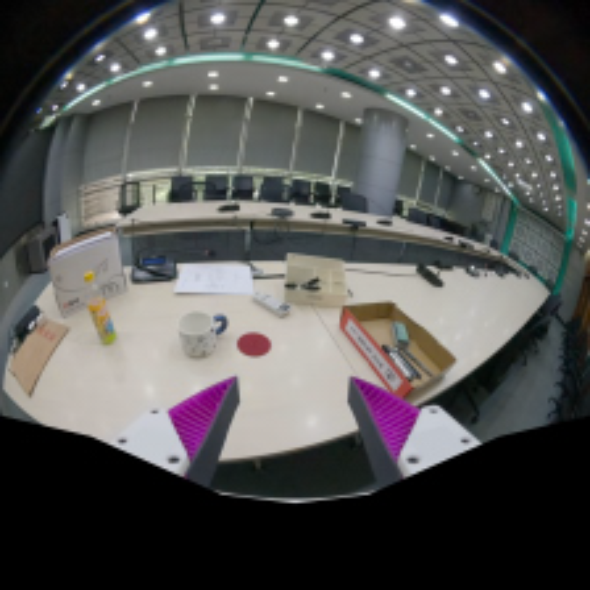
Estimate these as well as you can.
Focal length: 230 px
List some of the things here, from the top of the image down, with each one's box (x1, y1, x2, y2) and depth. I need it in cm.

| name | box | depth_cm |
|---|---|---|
| black office chair | [232, 174, 253, 200] | 466.2 |
| black office chair | [203, 174, 229, 200] | 431.6 |
| black office chair | [258, 176, 284, 203] | 478.4 |
| black office chair | [169, 176, 195, 203] | 383.8 |
| black office chair | [290, 179, 311, 205] | 533.2 |
| black office chair | [313, 182, 332, 208] | 588.4 |
| black office chair | [119, 182, 140, 216] | 377.5 |
| black office chair | [342, 192, 369, 213] | 351.5 |
| black office chair | [408, 208, 427, 227] | 367.0 |
| white box | [284, 253, 348, 306] | 85.5 |
| white paper sheet | [174, 263, 253, 295] | 83.0 |
| white remote control | [253, 292, 290, 316] | 72.7 |
| open cardboard box | [340, 303, 456, 398] | 73.3 |
| white patterned mug | [179, 311, 229, 358] | 57.5 |
| red round coaster | [237, 332, 271, 356] | 60.3 |

